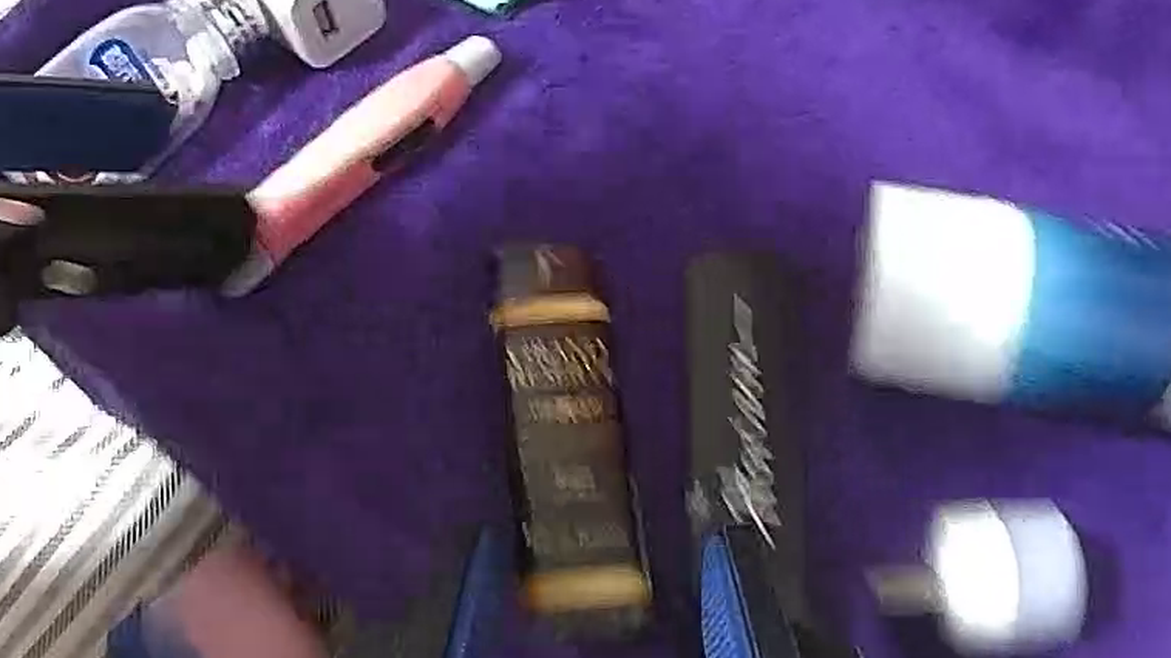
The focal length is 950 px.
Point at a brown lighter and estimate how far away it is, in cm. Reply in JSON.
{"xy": [556, 325], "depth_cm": 18.1}
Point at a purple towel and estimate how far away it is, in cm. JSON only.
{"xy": [779, 25], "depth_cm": 23.2}
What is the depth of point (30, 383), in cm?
20.6
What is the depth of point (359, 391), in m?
0.19
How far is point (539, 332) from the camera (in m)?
0.18
